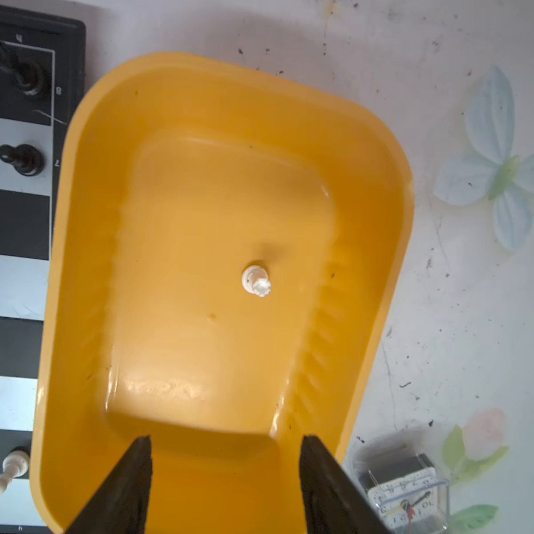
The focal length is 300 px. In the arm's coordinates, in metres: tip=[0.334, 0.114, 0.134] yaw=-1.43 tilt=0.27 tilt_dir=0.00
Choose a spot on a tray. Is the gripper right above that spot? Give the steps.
Tray: at (102, 259)
Spot straight below the gripper: (216, 324)
Error right in the picture ≈ -0.067 m
Error up in the picture ≈ 0.046 m
Picture right, in the arm's axes = (cos(yaw), sin(yaw)) = (cos(-1.43), sin(-1.43)) = (0.140, -0.990)
Picture up, in the arm's axes = (-sin(yaw), cos(yaw)) = (0.990, 0.140)
Move = error right · picture right + error up · picture up = -0.067 · (0.140, -0.990) + 0.046 · (0.990, 0.140) = (0.036, 0.073) m
New position = tip + move = (0.334, 0.114) + (0.036, 0.073) = (0.370, 0.187) m
Length of the move = √(0.036² + 0.073²) = 0.081 m
Lined up (within 0.02 m)? 0.081 ≥ 0.02, so no
